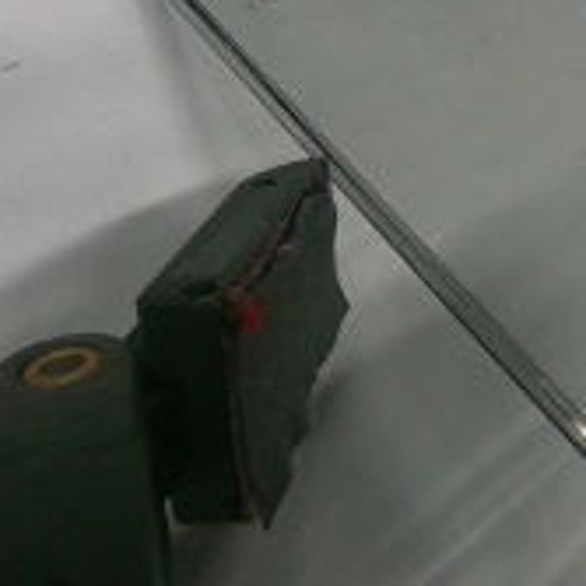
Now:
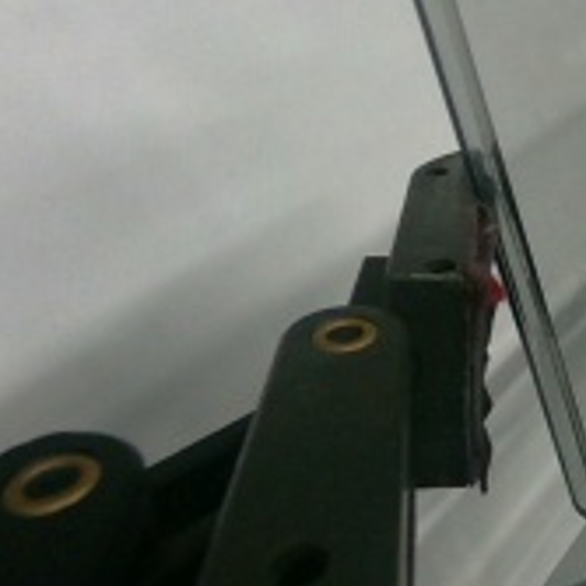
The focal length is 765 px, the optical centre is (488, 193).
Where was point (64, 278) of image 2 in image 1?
[121, 157]
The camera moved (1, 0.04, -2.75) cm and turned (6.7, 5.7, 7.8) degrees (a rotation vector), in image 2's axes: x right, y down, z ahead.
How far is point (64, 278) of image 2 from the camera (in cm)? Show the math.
In image 1: (121, 157)
Lens distortion: small
Corrected for the turn = (121, 157) rotated by (-6.7, -5.7, -7.8) degrees = (25, 306)
Disparity in x = 25 - 64 = -39 px
Pixels from centre = 25 - 488 = -463 px
Depth = (focal length × move right - pixels from centre × move ahead) / disparity = (765 × 1 - (-463) × (-2.75)) / (-39) = (765 - 1273.25) / (-39) = -508.25 / (-39) = 13.0 cm
